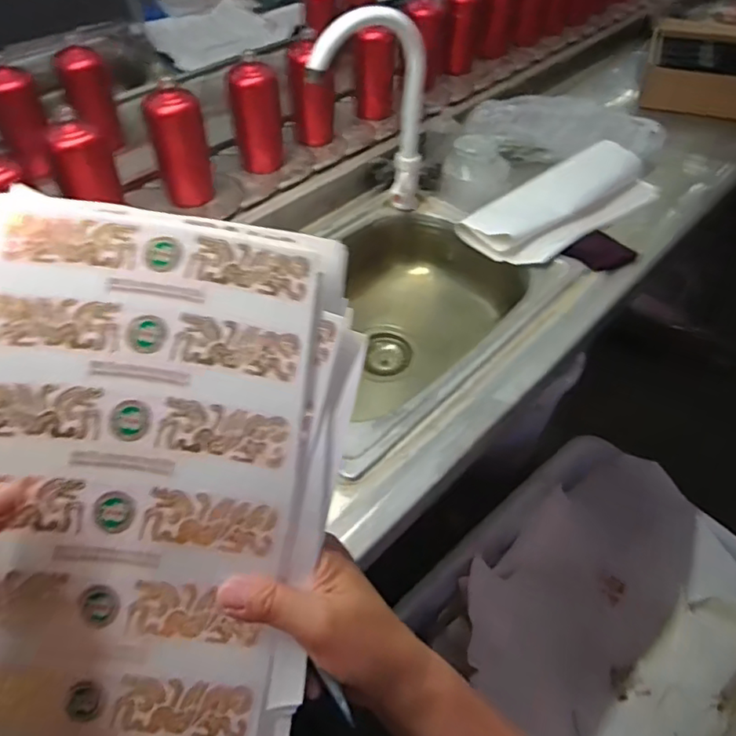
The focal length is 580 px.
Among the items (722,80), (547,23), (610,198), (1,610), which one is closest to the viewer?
(1,610)

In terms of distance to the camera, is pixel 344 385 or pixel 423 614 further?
pixel 423 614

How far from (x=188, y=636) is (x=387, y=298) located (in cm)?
67.7

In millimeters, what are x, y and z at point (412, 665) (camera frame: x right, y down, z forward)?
(24, 162, 339)

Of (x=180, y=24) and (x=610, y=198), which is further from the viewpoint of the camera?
(x=180, y=24)

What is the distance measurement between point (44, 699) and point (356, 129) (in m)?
0.974

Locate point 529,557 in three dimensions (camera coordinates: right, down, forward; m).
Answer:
(0.297, 0.345, 1.124)

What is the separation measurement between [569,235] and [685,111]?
0.642 m

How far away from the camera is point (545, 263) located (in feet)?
2.749

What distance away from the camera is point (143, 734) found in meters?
0.324

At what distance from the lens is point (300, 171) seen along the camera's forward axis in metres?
0.974

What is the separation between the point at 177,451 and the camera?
0.326m

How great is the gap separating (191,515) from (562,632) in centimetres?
92.3

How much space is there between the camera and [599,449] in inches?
44.85

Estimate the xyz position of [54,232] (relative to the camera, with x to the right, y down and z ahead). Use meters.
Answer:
(-0.182, -0.079, 0.325)

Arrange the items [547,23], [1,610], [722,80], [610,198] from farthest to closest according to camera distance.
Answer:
[547,23] → [722,80] → [610,198] → [1,610]

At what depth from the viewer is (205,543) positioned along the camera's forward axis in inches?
12.86

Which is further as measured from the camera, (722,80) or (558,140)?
(722,80)

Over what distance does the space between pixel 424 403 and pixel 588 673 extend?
633mm

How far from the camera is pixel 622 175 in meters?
0.933

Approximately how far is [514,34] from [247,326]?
136.4 cm

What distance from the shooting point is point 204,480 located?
329mm

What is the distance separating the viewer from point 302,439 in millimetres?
340
